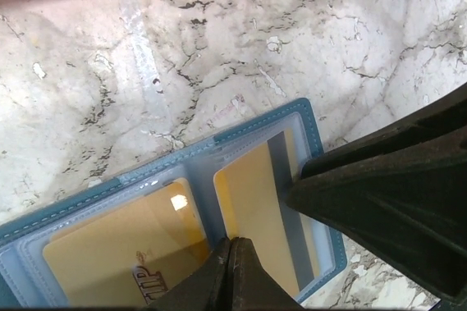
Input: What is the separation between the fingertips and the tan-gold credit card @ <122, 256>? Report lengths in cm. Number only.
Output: 4.4
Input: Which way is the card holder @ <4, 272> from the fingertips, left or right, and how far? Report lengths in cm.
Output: 7.3 left
